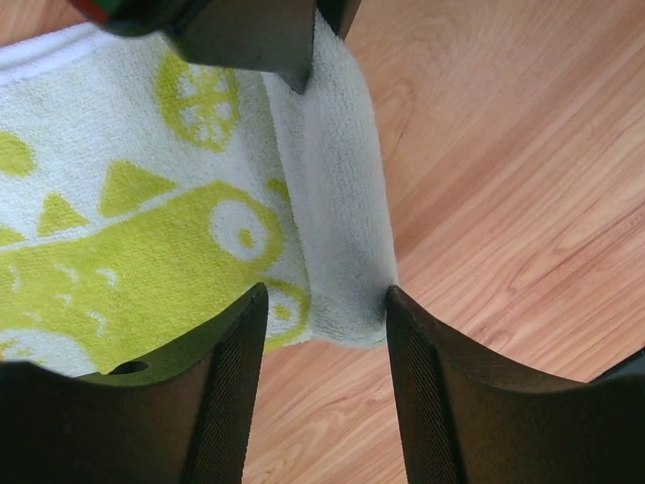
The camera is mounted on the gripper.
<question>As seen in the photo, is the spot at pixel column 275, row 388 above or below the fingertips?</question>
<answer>below</answer>
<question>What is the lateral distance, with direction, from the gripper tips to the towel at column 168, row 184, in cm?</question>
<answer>left by 5.6 centimeters</answer>
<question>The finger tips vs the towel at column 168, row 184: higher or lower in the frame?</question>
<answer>lower</answer>
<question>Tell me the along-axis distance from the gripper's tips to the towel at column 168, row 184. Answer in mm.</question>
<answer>26 millimeters</answer>
